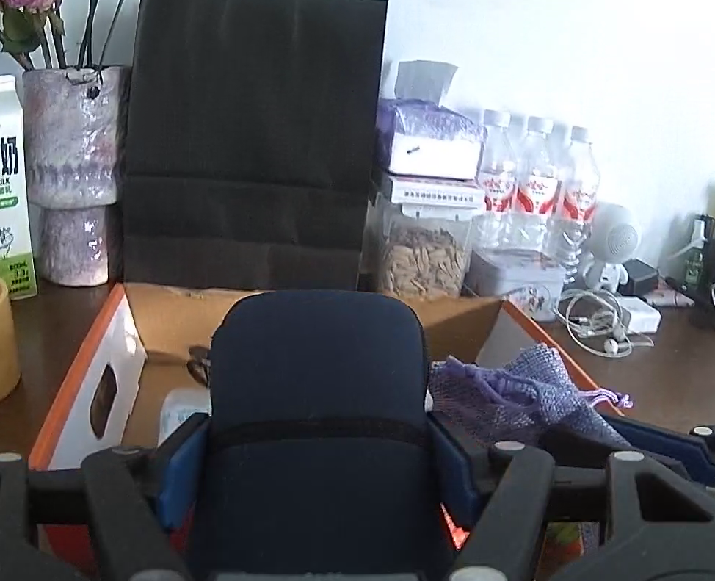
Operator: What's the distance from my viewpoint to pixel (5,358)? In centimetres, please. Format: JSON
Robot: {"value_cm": 34.6}
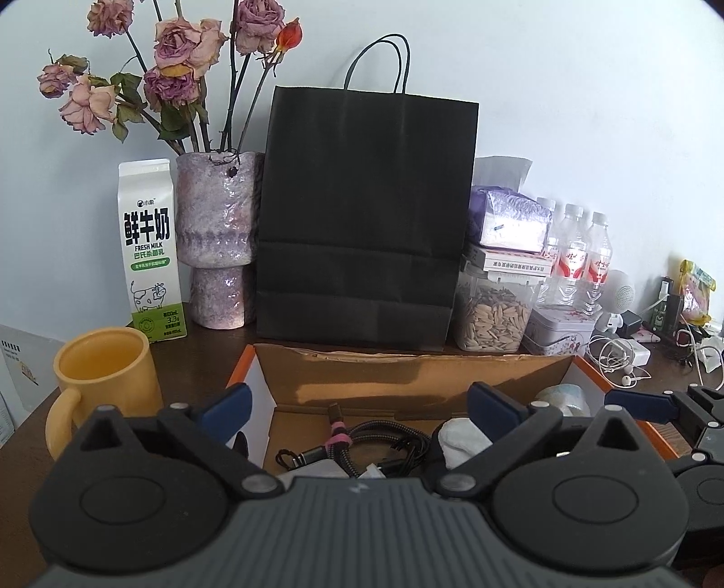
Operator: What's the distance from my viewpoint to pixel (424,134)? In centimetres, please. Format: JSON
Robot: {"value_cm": 35.8}
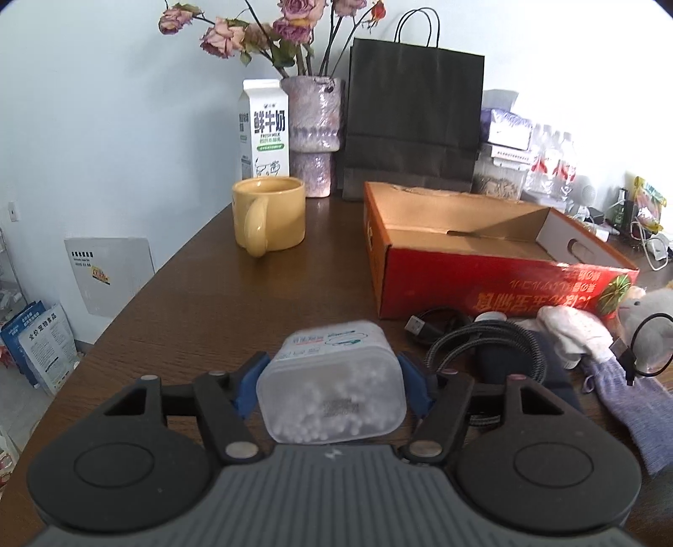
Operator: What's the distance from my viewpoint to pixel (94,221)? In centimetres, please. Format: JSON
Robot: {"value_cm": 76.9}
